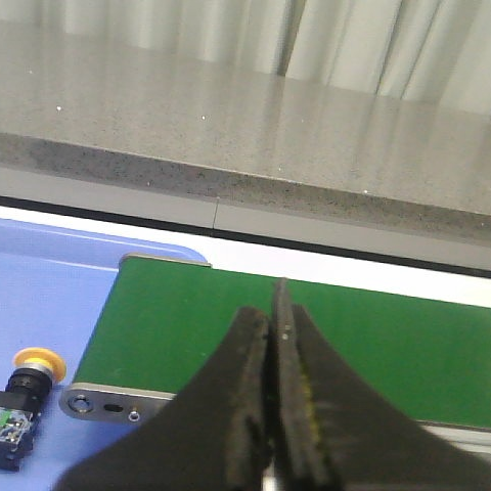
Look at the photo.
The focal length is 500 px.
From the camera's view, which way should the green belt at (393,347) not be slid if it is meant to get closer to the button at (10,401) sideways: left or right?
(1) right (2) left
(1)
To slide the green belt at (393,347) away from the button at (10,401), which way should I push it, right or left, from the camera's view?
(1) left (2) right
(2)
